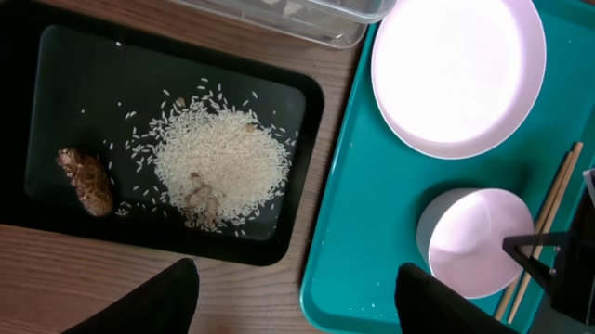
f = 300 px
Of the two sideways gaps around the black tray at column 85, row 73, is the gap to the left border the smaller one?
=> Yes
From the point of view of a person staring straight into this camera, is the black tray at column 85, row 73 toward their left or right?
=> Right
